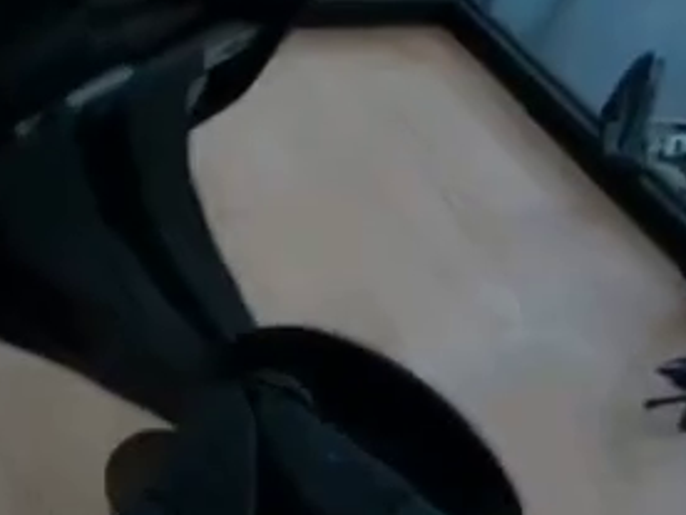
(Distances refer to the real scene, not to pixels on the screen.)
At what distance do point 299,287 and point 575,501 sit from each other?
5.28 inches

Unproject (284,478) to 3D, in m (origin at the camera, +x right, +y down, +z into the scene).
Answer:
(-0.006, 0.022, 0.080)

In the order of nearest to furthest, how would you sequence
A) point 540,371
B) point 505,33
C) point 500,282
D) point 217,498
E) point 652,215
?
point 217,498 → point 540,371 → point 500,282 → point 652,215 → point 505,33

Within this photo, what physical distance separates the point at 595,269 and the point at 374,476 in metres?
0.37

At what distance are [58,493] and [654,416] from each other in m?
0.24

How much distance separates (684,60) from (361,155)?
236.5cm

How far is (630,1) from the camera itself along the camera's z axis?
2.78 metres

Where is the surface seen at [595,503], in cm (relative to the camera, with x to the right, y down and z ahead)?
(9.1, 9.1, 32.2)

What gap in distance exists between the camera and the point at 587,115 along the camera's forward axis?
498mm

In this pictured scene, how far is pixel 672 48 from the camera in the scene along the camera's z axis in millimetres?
2591

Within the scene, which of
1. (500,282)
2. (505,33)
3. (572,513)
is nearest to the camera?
(572,513)

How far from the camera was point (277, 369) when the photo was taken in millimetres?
155

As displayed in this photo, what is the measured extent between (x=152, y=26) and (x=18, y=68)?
3.8cm

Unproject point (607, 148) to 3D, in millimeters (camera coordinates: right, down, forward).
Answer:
(137, -58, 474)

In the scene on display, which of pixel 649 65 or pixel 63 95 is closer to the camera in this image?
pixel 63 95

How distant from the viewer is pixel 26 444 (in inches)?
10.34

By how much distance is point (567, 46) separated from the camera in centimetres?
245.4

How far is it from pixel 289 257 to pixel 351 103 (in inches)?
5.50

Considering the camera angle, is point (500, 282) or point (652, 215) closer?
point (500, 282)

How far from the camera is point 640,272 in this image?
435 mm

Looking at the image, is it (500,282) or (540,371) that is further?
(500,282)

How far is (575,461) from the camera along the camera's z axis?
0.33m

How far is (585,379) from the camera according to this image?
368 millimetres
